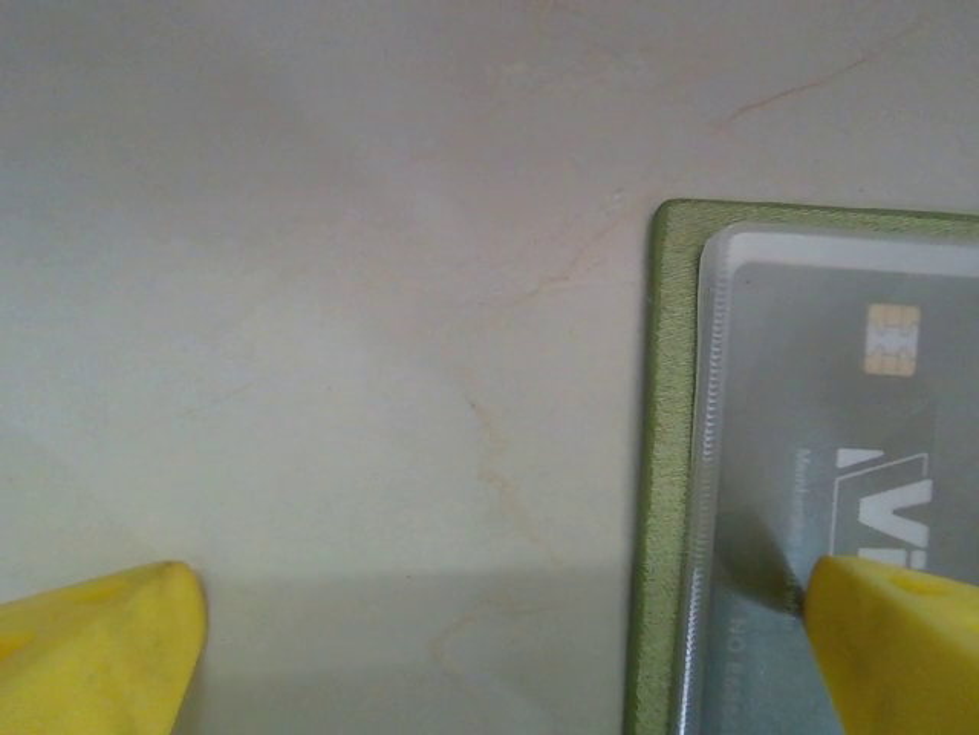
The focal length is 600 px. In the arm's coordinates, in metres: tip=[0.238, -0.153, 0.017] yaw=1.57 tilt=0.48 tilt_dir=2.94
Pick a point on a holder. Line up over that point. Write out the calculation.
Holder: pixel (661, 461)
Going straight down, the gripper lands at: (498, 583)
Offset right in the picture ≈ 0.027 m
Offset up in the picture ≈ 0.019 m
Picture right, in the arm's axes = (cos(yaw), sin(yaw)) = (cos(1.57), sin(1.57)) = (0.001, 1.000)
Picture up, in the arm's axes = (-sin(yaw), cos(yaw)) = (-1.000, 0.001)
Move = offset right * picture right + offset up * picture up = 0.027 * (0.001, 1.000) + 0.019 * (-1.000, 0.001) = (-0.019, 0.027) m
Target = tip + move = (0.238, -0.153) + (-0.019, 0.027) = (0.219, -0.126) m
Length of the move = sqrt((-0.019)^2 + 0.027^2) = 0.033 m
Lined up to begin with (within 0.02 m)? 0.033 >= 0.02, so no
